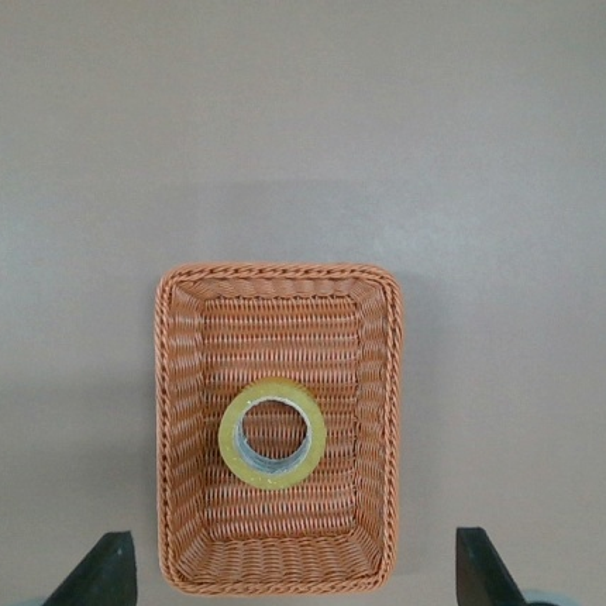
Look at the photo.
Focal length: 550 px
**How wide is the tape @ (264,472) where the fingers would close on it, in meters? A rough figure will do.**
Around 0.11 meters.

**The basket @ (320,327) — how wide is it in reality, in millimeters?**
Around 243 millimeters.

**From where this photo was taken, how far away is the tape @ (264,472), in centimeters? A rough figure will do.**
Around 58 centimeters.

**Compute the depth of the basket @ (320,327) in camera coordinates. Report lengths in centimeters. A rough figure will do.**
Around 60 centimeters.

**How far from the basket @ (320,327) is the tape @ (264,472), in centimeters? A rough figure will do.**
Around 17 centimeters.

